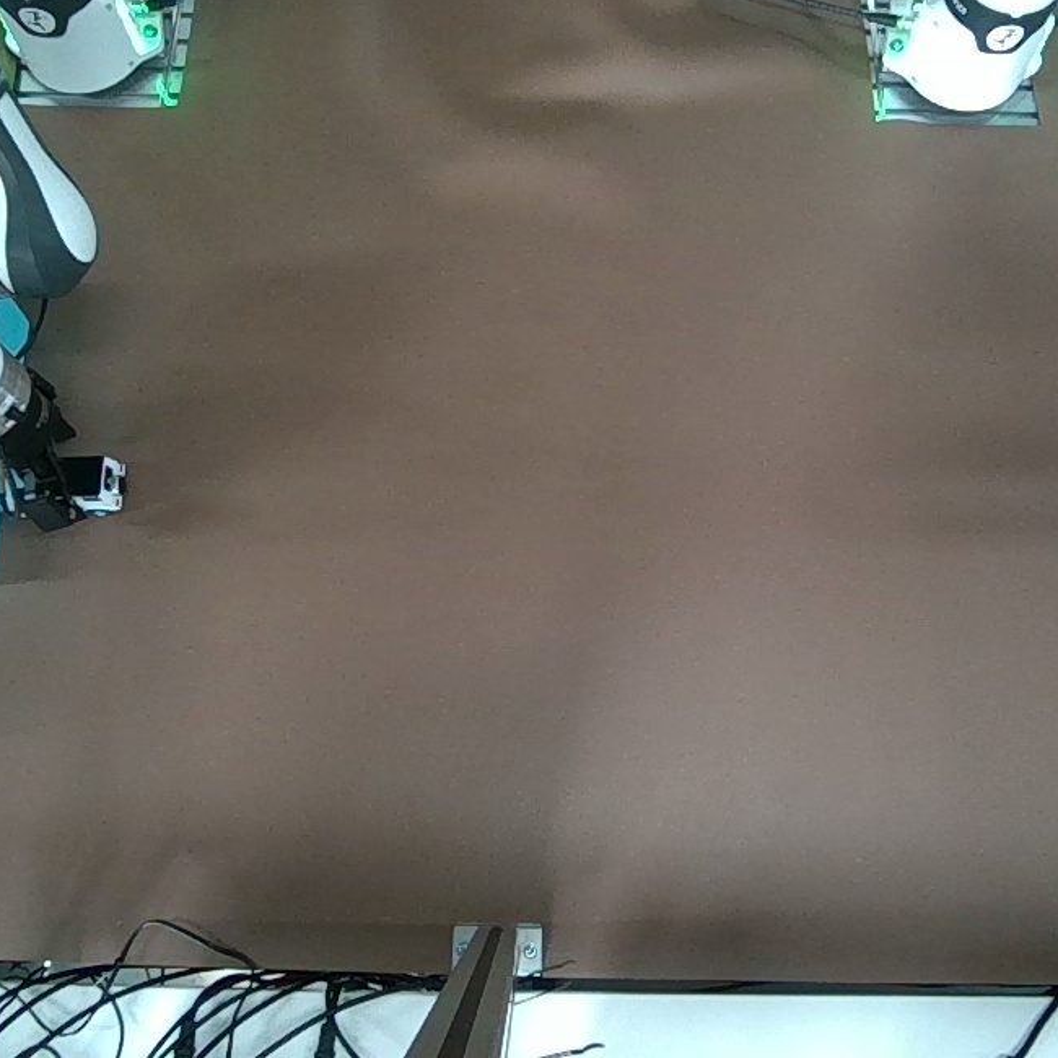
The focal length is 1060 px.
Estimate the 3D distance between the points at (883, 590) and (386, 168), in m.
0.714
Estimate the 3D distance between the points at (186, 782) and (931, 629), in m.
0.737
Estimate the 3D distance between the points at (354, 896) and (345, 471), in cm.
41.3
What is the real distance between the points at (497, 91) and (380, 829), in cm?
82.3
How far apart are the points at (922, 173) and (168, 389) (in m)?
0.876
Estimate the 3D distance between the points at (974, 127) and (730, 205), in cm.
30.9
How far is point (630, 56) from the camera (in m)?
1.243
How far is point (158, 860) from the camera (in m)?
0.980
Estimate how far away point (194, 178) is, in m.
1.218
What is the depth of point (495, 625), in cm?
105.2
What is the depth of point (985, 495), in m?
1.097
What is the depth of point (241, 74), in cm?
126.0
